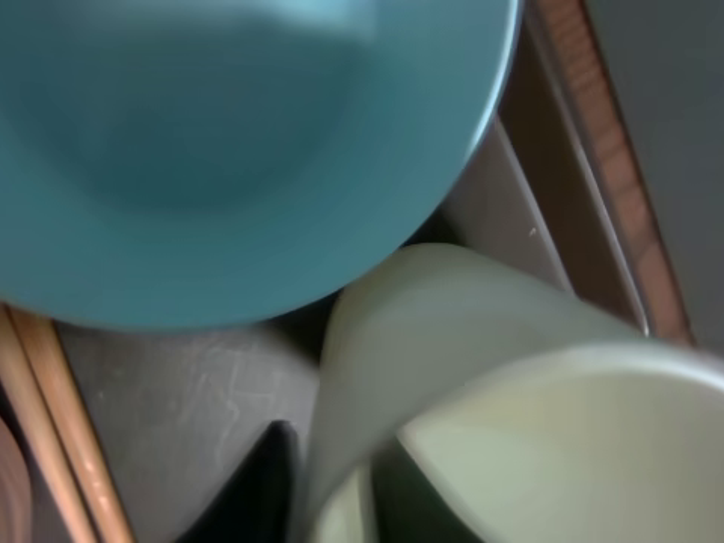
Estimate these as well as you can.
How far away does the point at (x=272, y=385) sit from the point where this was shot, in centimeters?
About 14.4 cm.
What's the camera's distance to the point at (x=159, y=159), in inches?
About 4.5 in.
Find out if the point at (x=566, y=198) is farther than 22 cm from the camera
No.
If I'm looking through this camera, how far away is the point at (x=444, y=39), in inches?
About 3.8 in.
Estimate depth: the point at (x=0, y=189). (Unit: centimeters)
About 8.8 cm.
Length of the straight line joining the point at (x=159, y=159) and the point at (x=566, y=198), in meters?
About 0.119 m.
